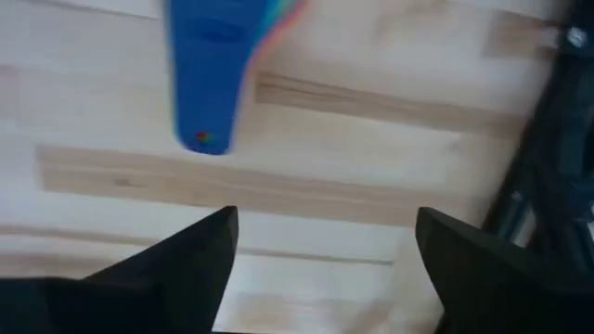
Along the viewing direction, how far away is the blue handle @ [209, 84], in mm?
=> 144
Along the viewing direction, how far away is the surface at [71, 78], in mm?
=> 198
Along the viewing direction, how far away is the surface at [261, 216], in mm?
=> 254
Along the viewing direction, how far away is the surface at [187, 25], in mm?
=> 132
